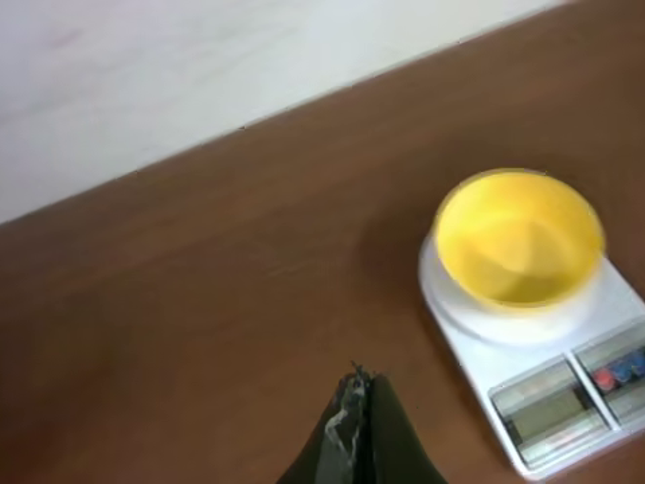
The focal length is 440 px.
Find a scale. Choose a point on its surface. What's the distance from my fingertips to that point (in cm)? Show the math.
Where the fingertips would meet: pixel (369, 397), depth ~ 9.5 cm
Scale: pixel (583, 375), depth ~ 32.4 cm
Ahead = object depth - fingertip depth = 32.4 - 9.5 = 22.9 cm
Right of the fingertips ~ 15.8 cm
Down from the fingertips ~ 6.5 cm
Straight-line distance = sqrt(ahead**2 + right**2 + down**2) = sqrt(22.9**2 + 15.8**2 + 6.5**2) = 28.6 cm
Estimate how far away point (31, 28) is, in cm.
40.1
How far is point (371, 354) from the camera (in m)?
0.38
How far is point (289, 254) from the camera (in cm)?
45.0
